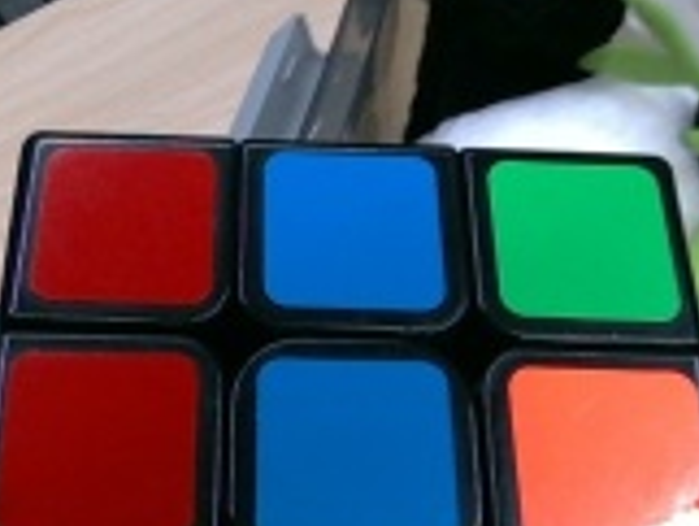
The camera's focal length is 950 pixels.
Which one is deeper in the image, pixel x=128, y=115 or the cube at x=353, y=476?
Pixel x=128, y=115.

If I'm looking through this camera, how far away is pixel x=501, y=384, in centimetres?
About 8.3 centimetres.

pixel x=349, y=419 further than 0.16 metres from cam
No.

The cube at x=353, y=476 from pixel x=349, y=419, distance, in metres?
About 0.005 metres.

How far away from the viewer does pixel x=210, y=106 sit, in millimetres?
About 412 millimetres.

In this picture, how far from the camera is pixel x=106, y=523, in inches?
About 2.9 inches.

